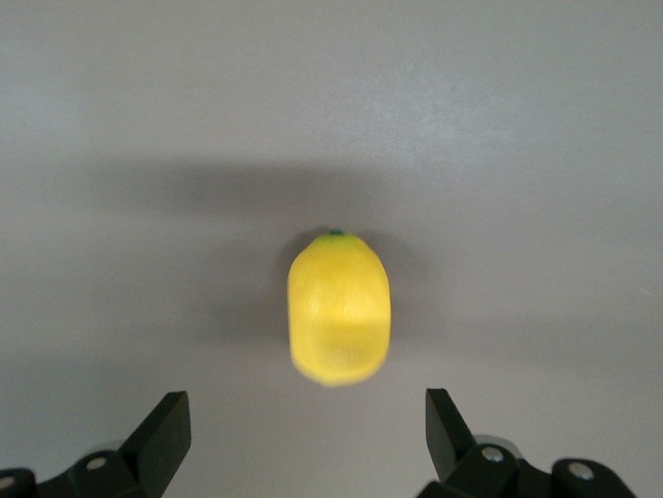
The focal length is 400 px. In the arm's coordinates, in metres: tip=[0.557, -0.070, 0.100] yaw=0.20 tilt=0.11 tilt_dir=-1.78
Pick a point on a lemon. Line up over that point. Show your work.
Lemon: at (339, 303)
Going straight down, the gripper lands at: (316, 343)
Offset right in the picture ≈ 0.013 m
Offset up in the picture ≈ 0.022 m
Picture right, in the arm's axes = (cos(yaw), sin(yaw)) = (cos(0.20), sin(0.20)) = (0.980, 0.199)
Picture up, in the arm's axes = (-sin(yaw), cos(yaw)) = (-0.199, 0.980)
Move = offset right × picture right + offset up × picture up = 0.013 × (0.980, 0.199) + 0.022 × (-0.199, 0.980) = (0.008, 0.024) m
Target = tip + move = (0.557, -0.070) + (0.008, 0.024) = (0.565, -0.046) m
Distance to move = √(0.008² + 0.024²) = 0.025 m
Already lined up (within 0.02 m)? 0.025 ≥ 0.02, so no
